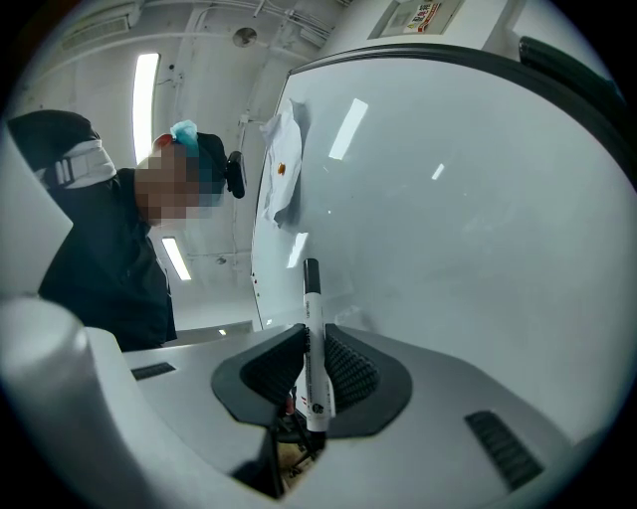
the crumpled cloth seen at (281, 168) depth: 34 cm
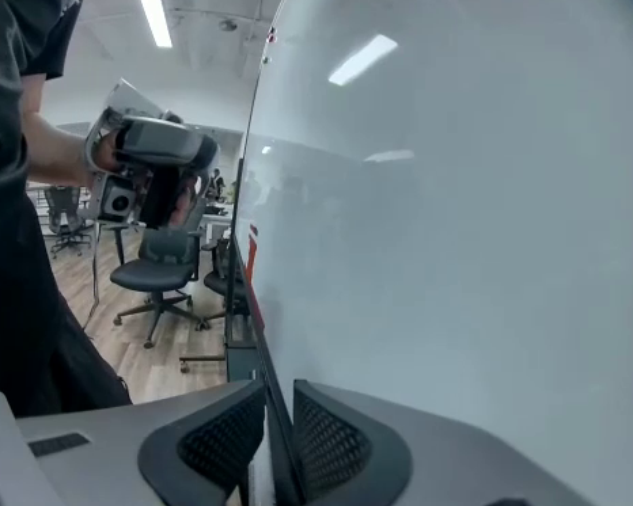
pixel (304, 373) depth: 14 cm
